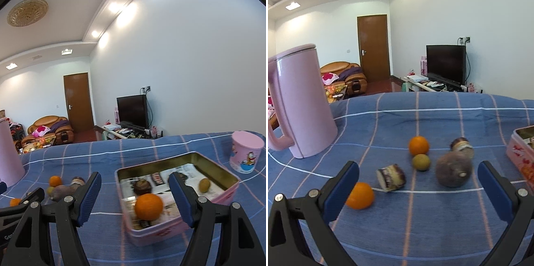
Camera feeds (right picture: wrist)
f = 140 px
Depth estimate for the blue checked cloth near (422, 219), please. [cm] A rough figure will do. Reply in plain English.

Measured from the camera, the blue checked cloth near (422, 219) is 14 centimeters away.

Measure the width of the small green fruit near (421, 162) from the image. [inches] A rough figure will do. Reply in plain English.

The small green fruit near (421, 162) measures 1 inch across.

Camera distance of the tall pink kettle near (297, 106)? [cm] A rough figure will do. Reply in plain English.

Measured from the camera, the tall pink kettle near (297, 106) is 19 centimeters away.

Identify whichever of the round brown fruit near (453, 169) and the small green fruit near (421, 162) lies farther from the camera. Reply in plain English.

Between the small green fruit near (421, 162) and the round brown fruit near (453, 169), the one that lies farther from the camera is the small green fruit.

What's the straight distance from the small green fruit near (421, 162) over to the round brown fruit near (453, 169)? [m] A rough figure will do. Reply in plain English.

From the small green fruit near (421, 162) to the round brown fruit near (453, 169) it is 0.05 meters.

